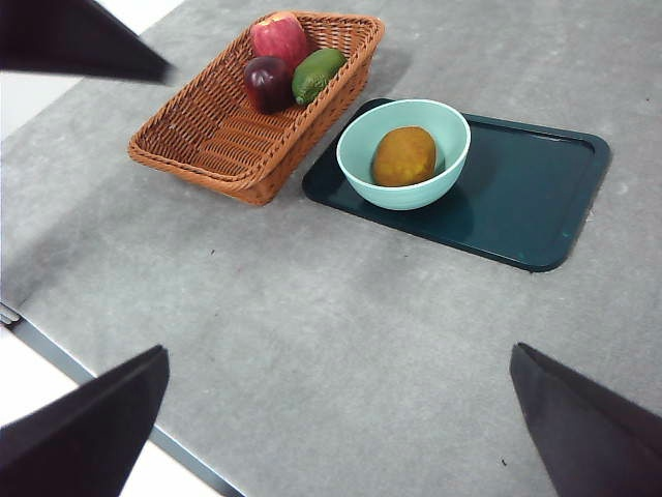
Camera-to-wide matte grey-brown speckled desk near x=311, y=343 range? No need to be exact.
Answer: The wide matte grey-brown speckled desk near x=311, y=343 sits 38 cm from the camera.
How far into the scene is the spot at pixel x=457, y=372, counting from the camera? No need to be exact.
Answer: Looking through the camera, the spot at pixel x=457, y=372 is about 34 cm away.
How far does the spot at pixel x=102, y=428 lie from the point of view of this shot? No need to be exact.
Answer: From the viewpoint of this photo, the spot at pixel x=102, y=428 is 9 cm away.
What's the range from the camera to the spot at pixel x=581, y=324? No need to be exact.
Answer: The spot at pixel x=581, y=324 lies at roughly 34 cm from the camera.
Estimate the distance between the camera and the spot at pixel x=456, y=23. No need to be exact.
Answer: In camera coordinates, the spot at pixel x=456, y=23 has a depth of 62 cm.
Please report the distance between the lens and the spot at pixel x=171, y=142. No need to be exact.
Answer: The spot at pixel x=171, y=142 is at a depth of 55 cm.
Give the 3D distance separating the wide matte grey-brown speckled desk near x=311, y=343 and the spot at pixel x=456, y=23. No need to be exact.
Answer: Taking depth into account, the wide matte grey-brown speckled desk near x=311, y=343 and the spot at pixel x=456, y=23 are 48 cm apart.
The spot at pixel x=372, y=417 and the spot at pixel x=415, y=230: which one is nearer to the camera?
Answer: Of the spot at pixel x=372, y=417 and the spot at pixel x=415, y=230, the camera is closer to the spot at pixel x=372, y=417.
